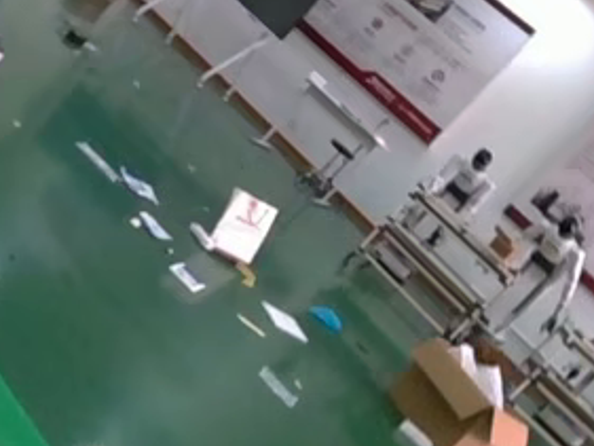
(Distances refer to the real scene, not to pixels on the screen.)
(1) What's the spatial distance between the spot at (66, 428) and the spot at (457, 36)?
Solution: 644 cm.
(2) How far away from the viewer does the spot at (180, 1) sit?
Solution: 840 cm.
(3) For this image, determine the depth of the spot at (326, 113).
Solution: 806 cm.
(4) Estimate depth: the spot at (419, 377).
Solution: 447 cm.
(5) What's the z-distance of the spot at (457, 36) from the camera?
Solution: 786 cm.
